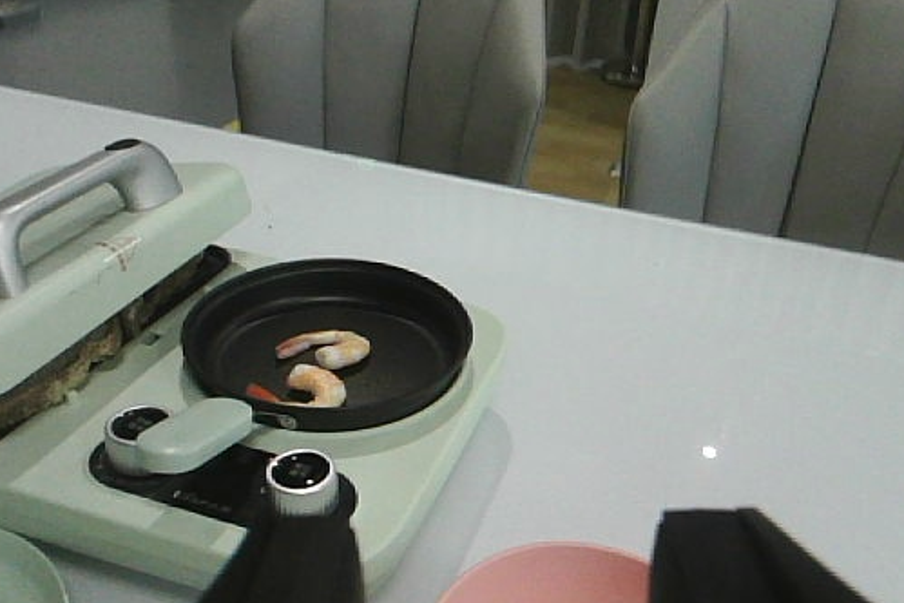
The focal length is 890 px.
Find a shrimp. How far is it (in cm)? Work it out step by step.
Pixel: (341, 348)
Edges: (276, 349), (370, 349)
Size in pixels = 370 - 276 = 94 px
True size ≈ 5.5 cm
Distance = focal length * true size / size in pixels = 890 * 5.5 / 94 = 52.1 cm
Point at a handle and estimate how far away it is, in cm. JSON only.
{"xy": [127, 163], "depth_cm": 49.0}
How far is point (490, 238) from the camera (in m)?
0.81
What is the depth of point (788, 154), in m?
1.25
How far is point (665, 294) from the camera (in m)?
0.74
